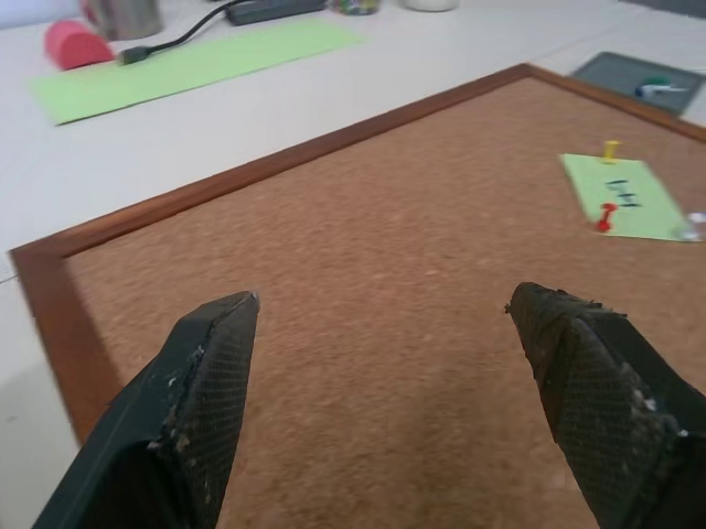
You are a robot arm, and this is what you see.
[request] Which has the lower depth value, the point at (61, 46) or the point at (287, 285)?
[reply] In the depth comparison of the point at (61, 46) and the point at (287, 285), the closer one is the point at (287, 285).
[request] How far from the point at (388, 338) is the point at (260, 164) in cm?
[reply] The point at (260, 164) and the point at (388, 338) are 13.9 centimetres apart.
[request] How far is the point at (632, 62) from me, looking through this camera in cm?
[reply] From the lens, the point at (632, 62) is about 42.1 centimetres away.
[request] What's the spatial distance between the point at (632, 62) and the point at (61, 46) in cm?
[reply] Going straight from the point at (632, 62) to the point at (61, 46) covers 53.3 centimetres.
